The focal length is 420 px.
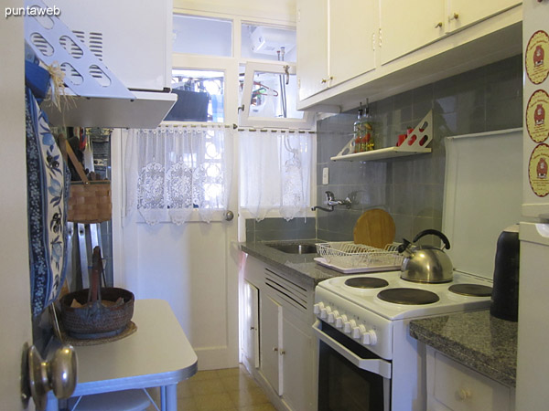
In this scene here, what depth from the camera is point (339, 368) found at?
5.57 feet

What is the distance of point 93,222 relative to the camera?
1434mm

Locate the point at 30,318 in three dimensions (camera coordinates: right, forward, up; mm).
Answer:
(-331, 569, -153)

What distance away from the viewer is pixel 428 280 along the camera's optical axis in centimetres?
172

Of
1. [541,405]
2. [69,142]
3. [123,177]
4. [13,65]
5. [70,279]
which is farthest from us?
[123,177]

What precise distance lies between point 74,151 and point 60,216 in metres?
1.10

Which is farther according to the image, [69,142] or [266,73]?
[266,73]

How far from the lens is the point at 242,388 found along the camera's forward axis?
9.32ft

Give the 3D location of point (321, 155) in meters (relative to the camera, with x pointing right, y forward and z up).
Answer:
(0.36, 3.17, 0.38)

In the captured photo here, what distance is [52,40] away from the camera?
1.08m

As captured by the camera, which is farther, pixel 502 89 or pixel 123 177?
pixel 123 177

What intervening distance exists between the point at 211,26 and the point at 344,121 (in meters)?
1.23

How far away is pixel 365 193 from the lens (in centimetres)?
261

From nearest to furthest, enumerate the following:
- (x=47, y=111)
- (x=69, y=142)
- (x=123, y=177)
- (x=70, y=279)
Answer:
(x=47, y=111) → (x=69, y=142) → (x=70, y=279) → (x=123, y=177)

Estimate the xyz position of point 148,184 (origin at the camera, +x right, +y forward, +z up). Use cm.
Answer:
(-87, 289, 15)

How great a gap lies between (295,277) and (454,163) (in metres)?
0.92

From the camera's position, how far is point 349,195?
2785mm

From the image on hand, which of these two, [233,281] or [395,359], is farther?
[233,281]

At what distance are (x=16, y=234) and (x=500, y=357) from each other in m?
1.05

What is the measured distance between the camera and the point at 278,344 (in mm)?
2389

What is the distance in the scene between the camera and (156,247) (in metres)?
3.02

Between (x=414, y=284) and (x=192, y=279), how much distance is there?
184 cm

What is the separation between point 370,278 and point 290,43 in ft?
6.93
